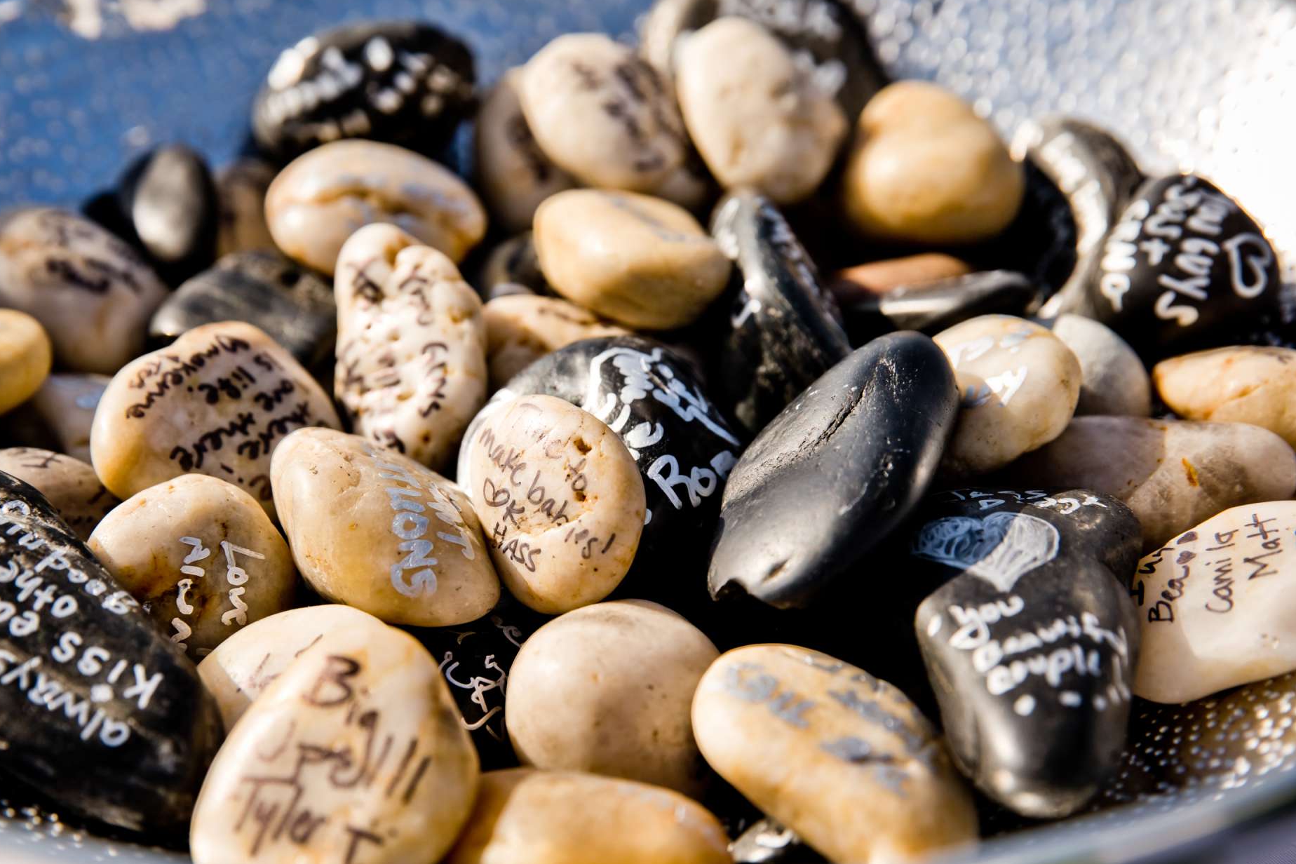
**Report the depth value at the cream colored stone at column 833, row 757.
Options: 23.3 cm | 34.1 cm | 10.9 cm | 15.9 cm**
23.3 cm

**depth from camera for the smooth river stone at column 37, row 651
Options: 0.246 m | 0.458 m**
0.246 m

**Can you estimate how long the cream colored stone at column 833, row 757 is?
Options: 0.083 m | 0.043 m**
0.043 m

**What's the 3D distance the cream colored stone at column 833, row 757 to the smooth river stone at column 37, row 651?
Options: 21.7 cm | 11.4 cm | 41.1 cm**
11.4 cm

